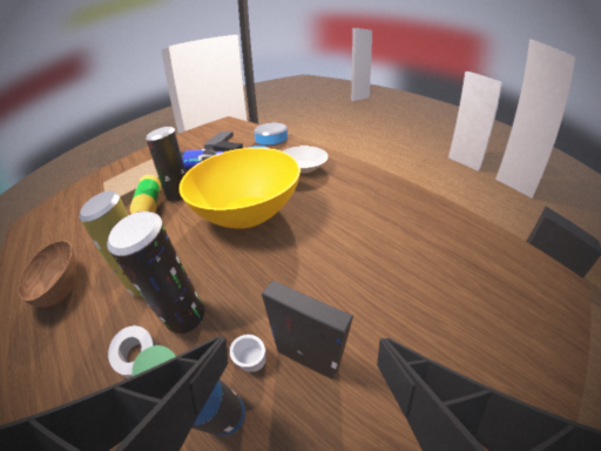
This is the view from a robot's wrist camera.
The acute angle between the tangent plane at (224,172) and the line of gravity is 31 deg.
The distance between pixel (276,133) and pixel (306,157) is 12.4 cm.
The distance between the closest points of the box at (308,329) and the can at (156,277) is 9.1 cm.
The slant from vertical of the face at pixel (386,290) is 90 deg.
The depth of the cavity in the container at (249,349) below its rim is 2.0 cm.
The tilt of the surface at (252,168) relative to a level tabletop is 57 deg.
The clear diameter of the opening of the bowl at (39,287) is 12.1 cm.
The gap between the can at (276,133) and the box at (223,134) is 8.0 cm.
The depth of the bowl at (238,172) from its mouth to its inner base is 7.0 cm.
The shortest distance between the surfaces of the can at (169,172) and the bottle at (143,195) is 1.0 cm.
